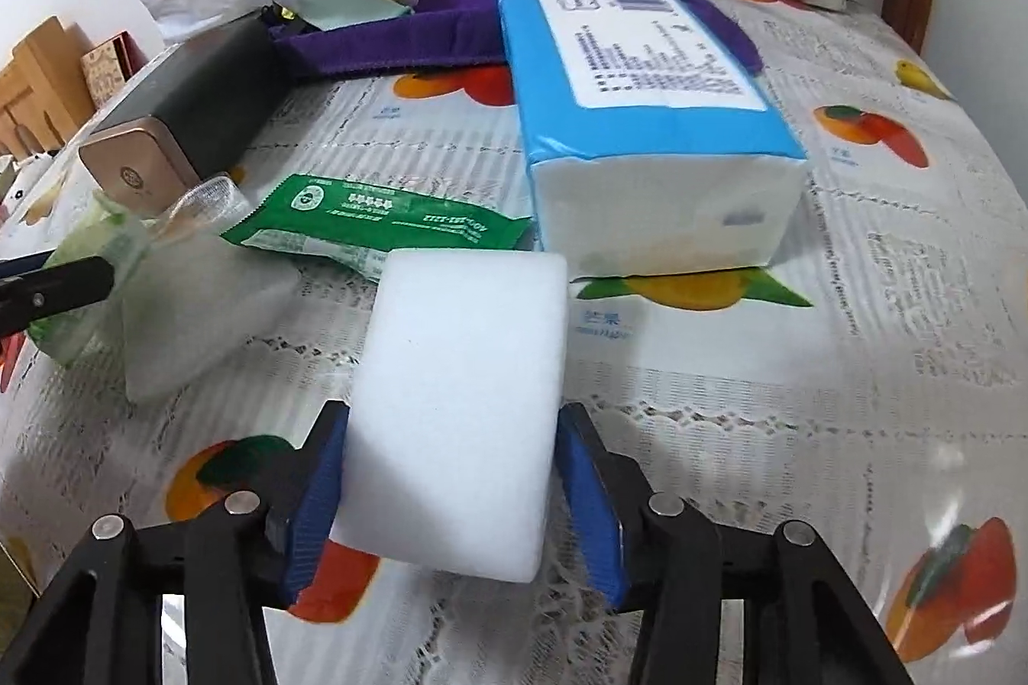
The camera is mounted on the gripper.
Prompt: Say which is nearer to the lens: the green tissue pack at column 95, row 323 or the blue tissue brick at column 644, row 102.
A) the blue tissue brick B) the green tissue pack
Response: A

Prompt: For a two-finger grasp, how wide is the white sponge at column 464, row 408?
A) 5.0 centimeters B) 18.8 centimeters C) 2.6 centimeters D) 9.7 centimeters
Response: A

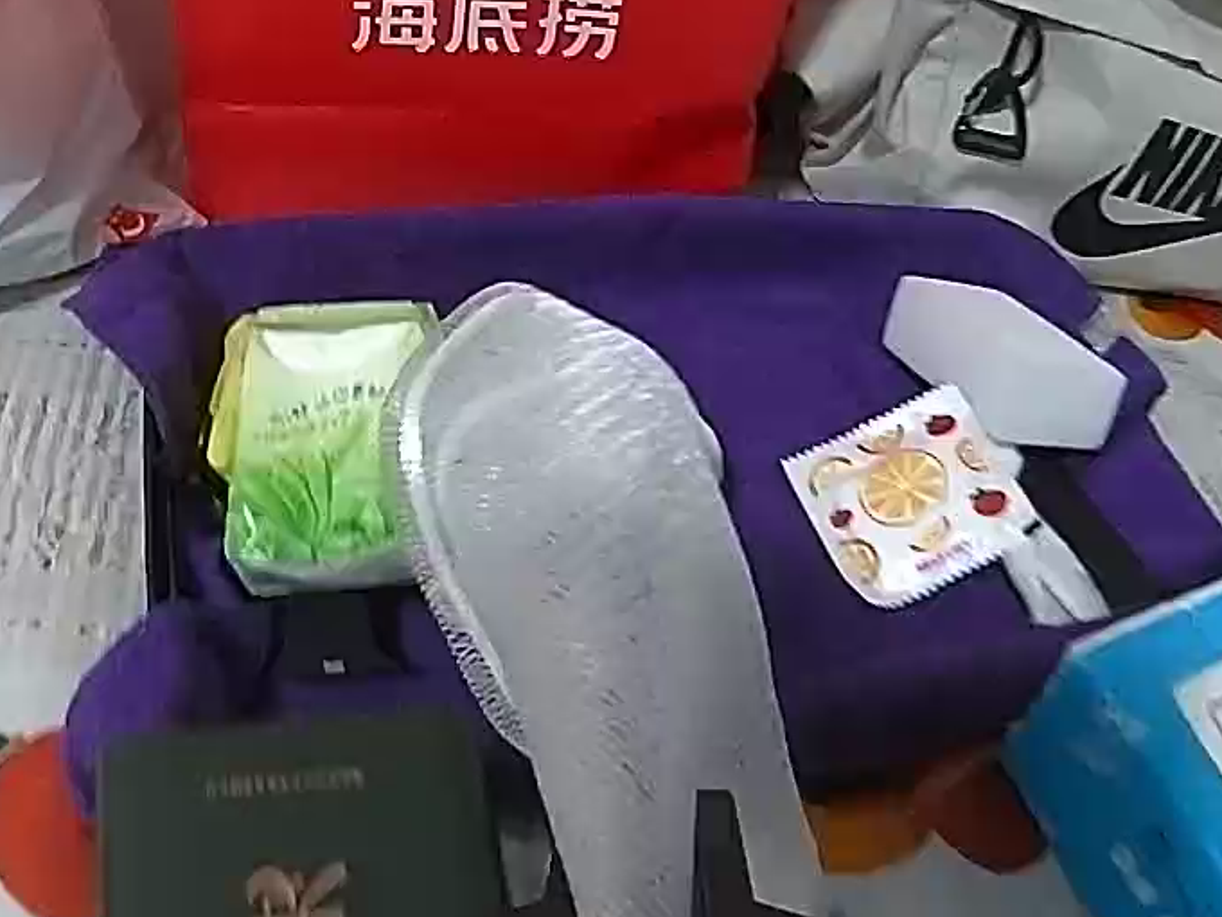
Prompt: Say which is nearer to the lens: the grey Nike bag at column 1125, row 105 or the green tissue pack at column 308, row 473.
A) the green tissue pack B) the grey Nike bag
Response: A

Prompt: For a two-finger grasp, how wide is the fruit-print sachet at column 901, row 518?
A) 6.6 centimeters B) 3.2 centimeters
Response: A

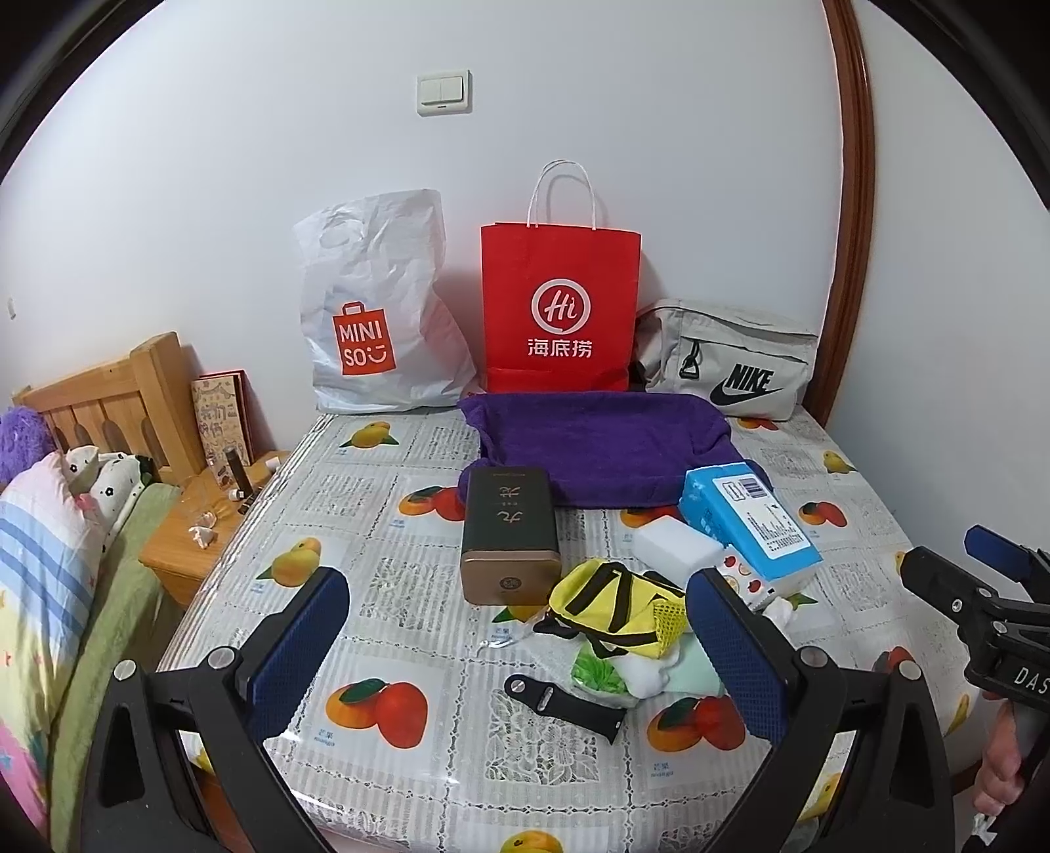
Prompt: Say which is nearer to the lens: the red paper bag at column 558, row 309 or the white Miniso bag at column 373, row 314.
A) the red paper bag B) the white Miniso bag
Response: B

Prompt: For a two-finger grasp, how wide is the dark tin box at column 509, row 535?
A) 7.7 centimeters B) 5.4 centimeters
Response: A

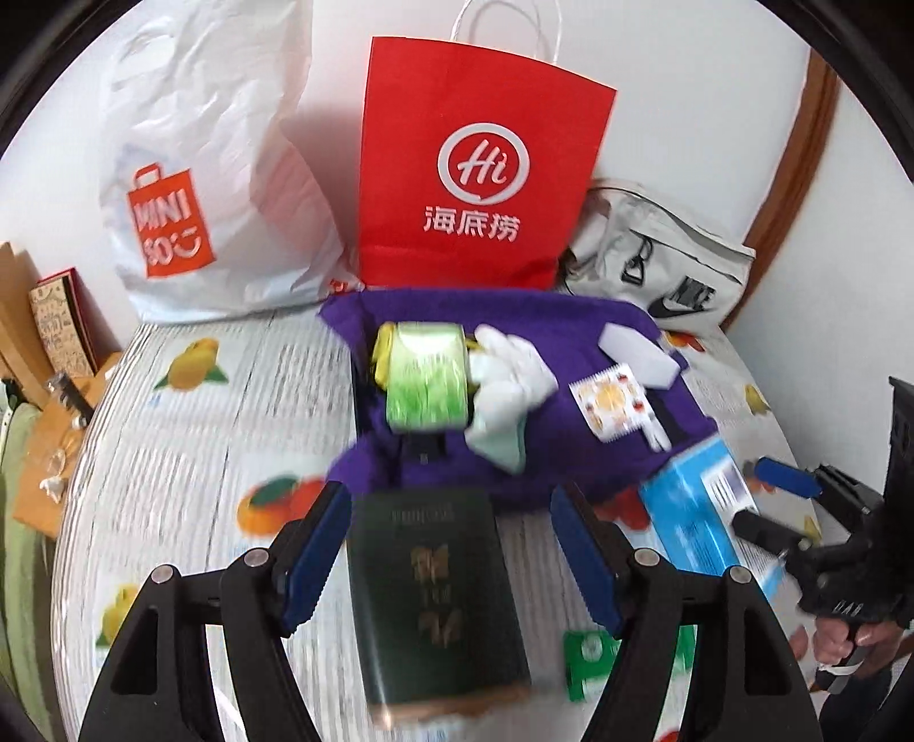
Prompt: Say which is nearer to the lens: the blue box at column 697, row 514 or the patterned sachet at column 609, row 408.
A) the patterned sachet B) the blue box
Response: B

